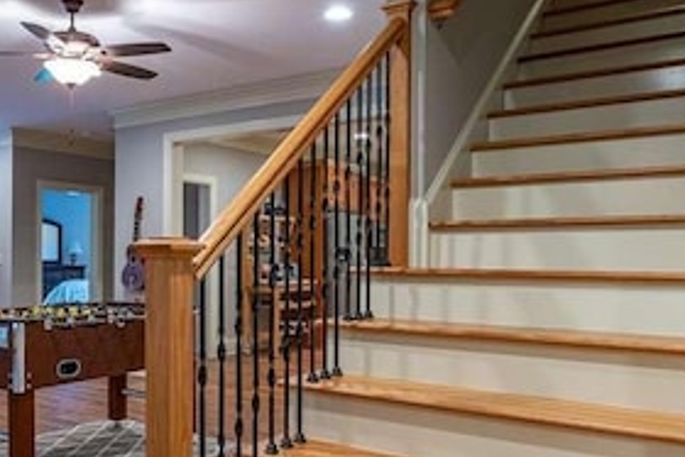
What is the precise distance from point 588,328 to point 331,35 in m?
3.20

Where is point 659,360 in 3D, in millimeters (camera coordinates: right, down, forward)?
(873, 378, 2257)

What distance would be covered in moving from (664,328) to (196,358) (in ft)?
4.97

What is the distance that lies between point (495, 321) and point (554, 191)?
0.72m

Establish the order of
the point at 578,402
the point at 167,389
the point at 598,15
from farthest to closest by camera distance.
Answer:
the point at 598,15 > the point at 578,402 > the point at 167,389

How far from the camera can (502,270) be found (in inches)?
116

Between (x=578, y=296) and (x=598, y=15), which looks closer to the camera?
(x=578, y=296)

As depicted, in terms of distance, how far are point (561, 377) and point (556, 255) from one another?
2.30 ft

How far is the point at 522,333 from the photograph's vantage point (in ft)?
8.29

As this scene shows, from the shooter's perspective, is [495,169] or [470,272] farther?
[495,169]

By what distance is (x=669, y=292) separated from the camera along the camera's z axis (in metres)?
2.55

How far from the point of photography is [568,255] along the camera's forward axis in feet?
9.73

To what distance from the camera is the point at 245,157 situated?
31.6 feet

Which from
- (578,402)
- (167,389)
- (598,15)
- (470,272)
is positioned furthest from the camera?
(598,15)

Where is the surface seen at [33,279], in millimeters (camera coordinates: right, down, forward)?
(-3779, 628, 8333)

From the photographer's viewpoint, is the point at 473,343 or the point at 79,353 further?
the point at 79,353

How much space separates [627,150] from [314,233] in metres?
1.39

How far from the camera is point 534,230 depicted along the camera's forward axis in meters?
3.03

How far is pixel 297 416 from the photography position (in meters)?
2.46

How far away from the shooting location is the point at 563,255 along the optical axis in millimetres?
2974

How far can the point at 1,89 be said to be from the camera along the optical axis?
6.23 metres

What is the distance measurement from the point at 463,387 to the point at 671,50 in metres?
2.26

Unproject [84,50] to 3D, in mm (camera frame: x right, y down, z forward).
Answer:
(-1500, -1035, 4028)
